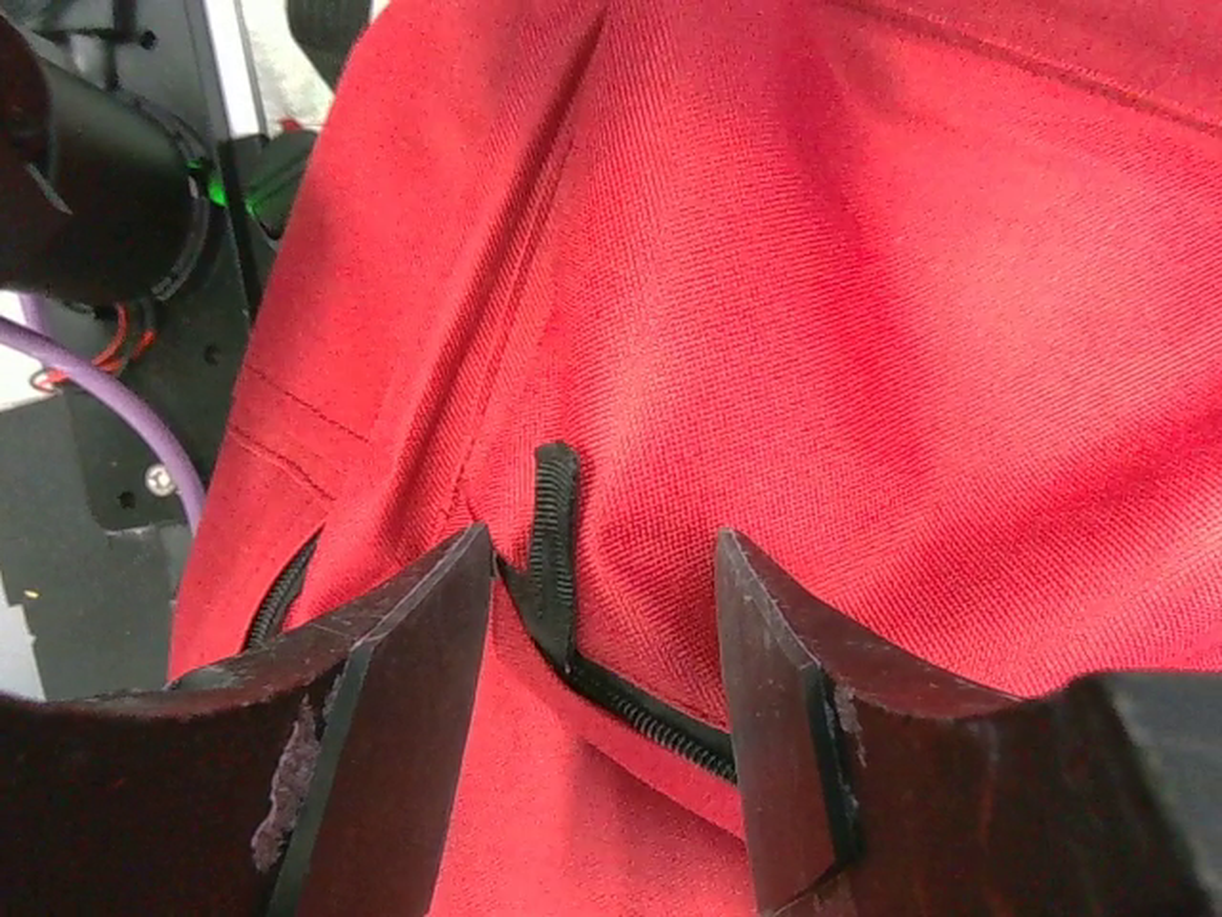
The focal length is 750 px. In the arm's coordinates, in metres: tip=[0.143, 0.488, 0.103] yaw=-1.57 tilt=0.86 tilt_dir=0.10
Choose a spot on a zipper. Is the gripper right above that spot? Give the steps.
Zipper: at (554, 516)
Spot straight below the gripper: (599, 548)
Offset right in the image ≈ -0.009 m
Offset up in the image ≈ 0.006 m
Image right, in the arm's axes = (cos(yaw), sin(yaw)) = (cos(-1.57), sin(-1.57)) = (0.001, -1.000)
Image up, in the arm's axes = (-sin(yaw), cos(yaw)) = (1.000, 0.001)
Move = offset right · image right + offset up · image up = -0.009 · (0.001, -1.000) + 0.006 · (1.000, 0.001) = (0.006, 0.009) m
Target = tip + move = (0.143, 0.488) + (0.006, 0.009) = (0.149, 0.497) m
Distance to move = √(0.006² + 0.009²) = 0.011 m
Lined up (within 0.02 m)? 0.011 < 0.02, so yes
